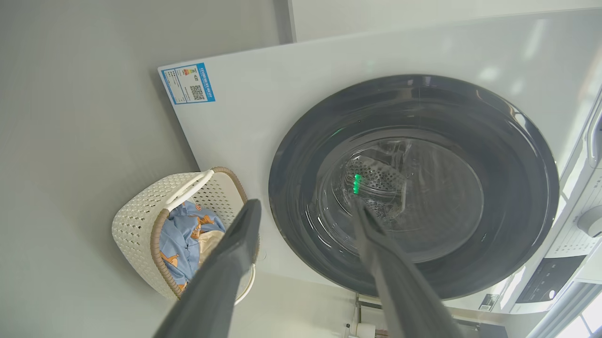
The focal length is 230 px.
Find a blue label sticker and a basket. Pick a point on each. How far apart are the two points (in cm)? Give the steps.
Blue label sticker: pixel (186, 79), depth ≈ 40.3 cm
Basket: pixel (208, 195), depth ≈ 47.8 cm
Gap in the image plane ≈ 21.7 cm
Depth gap = 47.8 - 40.3 = 7.5 cm
Distance = √(gap in the image plane² + depth gap²) = √(21.7² + 7.5²) = 23.0 cm
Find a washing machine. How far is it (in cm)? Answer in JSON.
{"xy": [446, 111], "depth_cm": 28.2}
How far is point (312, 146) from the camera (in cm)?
36.0
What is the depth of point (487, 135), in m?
0.28
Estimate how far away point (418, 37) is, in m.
0.27
